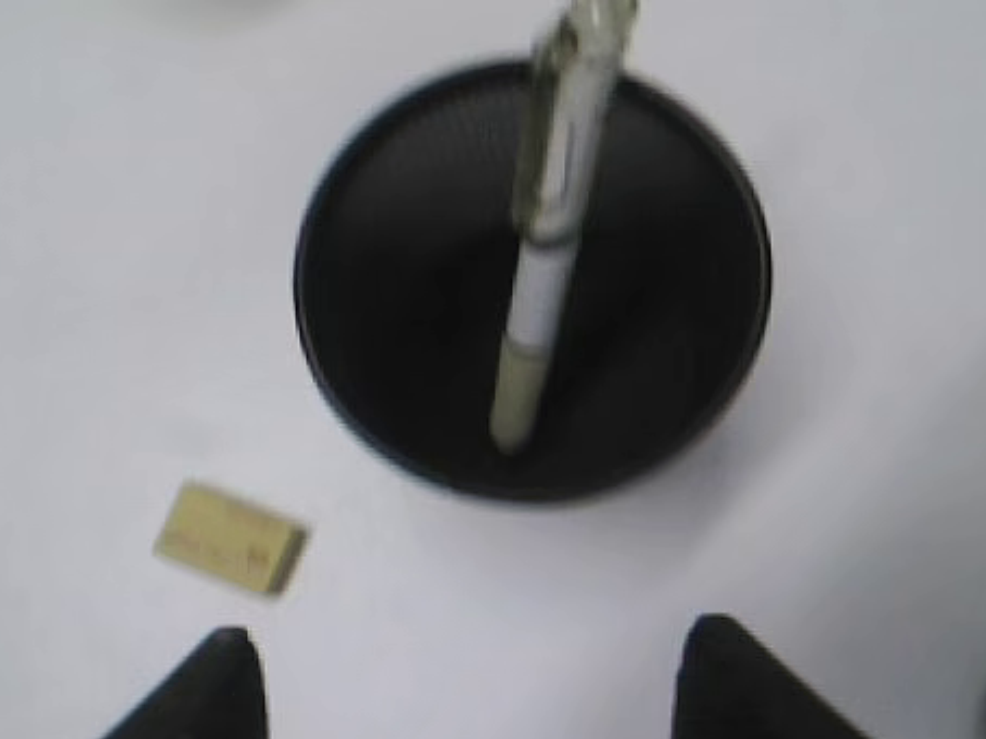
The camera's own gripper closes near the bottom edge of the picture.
**gripper-frame offset to the pen at (576, 64)?
1: right by 1.9 centimeters, up by 6.3 centimeters, forward by 8.4 centimeters 2: right by 1.9 centimeters, down by 6.3 centimeters, forward by 8.4 centimeters**
1

